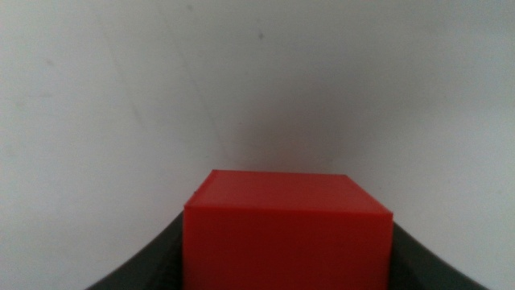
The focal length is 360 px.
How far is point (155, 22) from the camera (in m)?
0.15
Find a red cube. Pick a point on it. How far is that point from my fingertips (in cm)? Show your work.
Where the fingertips would meet: pixel (274, 245), depth ≈ 11.9 cm
Red cube: pixel (288, 230), depth ≈ 8.8 cm
Ahead = object depth - fingertip depth = 8.8 - 11.9 = -3.1 cm
Right of the fingertips ≈ 0.1 cm
Down from the fingertips ≈ -1.2 cm
Straight-line distance = sqrt(ahead^2 + right^2 + down^2) = sqrt((-3.1)^2 + 0.1^2 + (-1.2)^2) = 3.3 cm
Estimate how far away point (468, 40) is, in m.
0.15
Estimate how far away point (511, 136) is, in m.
0.16
